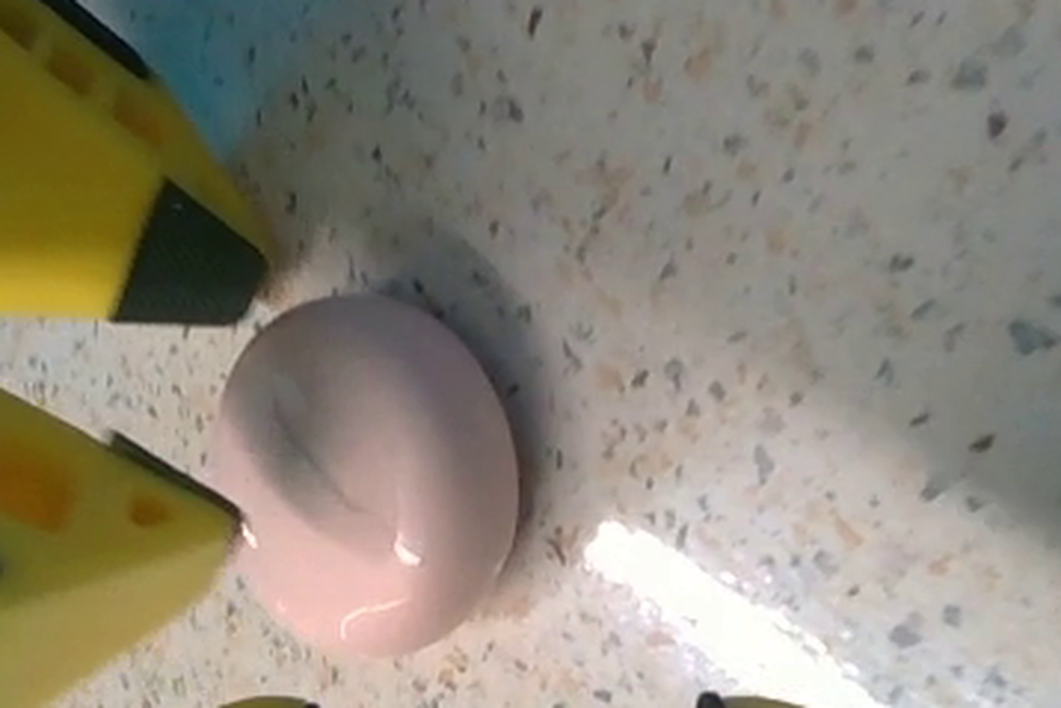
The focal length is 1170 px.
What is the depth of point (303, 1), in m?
0.18
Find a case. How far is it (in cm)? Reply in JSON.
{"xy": [368, 475], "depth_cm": 14.8}
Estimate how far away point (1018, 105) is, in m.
0.11
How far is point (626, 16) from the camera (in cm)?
14.1
